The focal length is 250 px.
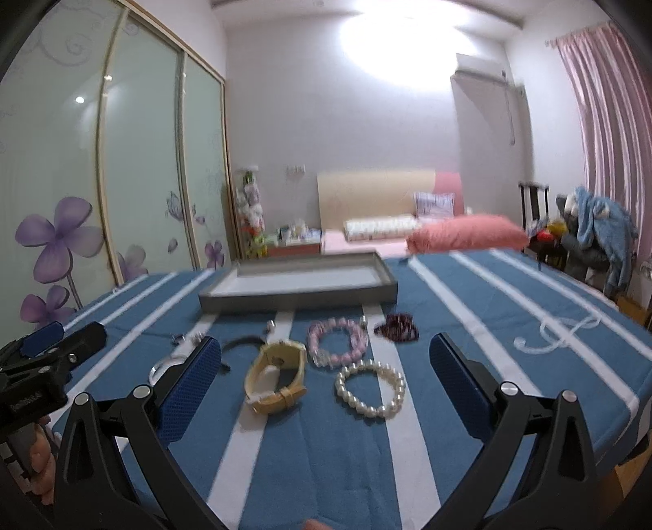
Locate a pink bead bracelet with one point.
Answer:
(337, 341)

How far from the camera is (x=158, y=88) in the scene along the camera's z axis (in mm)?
1063

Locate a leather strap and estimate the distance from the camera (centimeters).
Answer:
(277,377), 23.8 centimeters

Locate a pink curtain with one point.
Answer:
(607, 122)

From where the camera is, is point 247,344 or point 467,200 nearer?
point 247,344

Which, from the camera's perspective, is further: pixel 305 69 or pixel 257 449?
pixel 305 69

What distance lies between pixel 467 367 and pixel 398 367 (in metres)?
0.18

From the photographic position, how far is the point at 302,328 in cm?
33.0

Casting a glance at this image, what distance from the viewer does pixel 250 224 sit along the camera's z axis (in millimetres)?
2256

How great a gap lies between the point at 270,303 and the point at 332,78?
2.55 meters

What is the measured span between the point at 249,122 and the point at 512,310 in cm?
263.2

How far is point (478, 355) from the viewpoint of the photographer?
0.23 meters

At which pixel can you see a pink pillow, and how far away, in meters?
(469, 235), 1.206 meters

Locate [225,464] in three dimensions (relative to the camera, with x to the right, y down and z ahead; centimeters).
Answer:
(-7.7, 15.3, 13.5)

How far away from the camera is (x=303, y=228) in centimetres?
233.6

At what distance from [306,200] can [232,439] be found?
7.776 feet

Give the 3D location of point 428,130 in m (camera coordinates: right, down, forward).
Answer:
(1.051, -1.372, 2.167)

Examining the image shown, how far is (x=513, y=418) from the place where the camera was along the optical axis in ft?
0.15

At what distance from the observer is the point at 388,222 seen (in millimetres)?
2170

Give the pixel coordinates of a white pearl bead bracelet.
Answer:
(371,389)

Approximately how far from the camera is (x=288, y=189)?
2.37 metres

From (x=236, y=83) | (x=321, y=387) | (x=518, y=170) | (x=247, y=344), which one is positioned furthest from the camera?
(x=518, y=170)

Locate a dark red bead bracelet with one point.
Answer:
[397, 326]
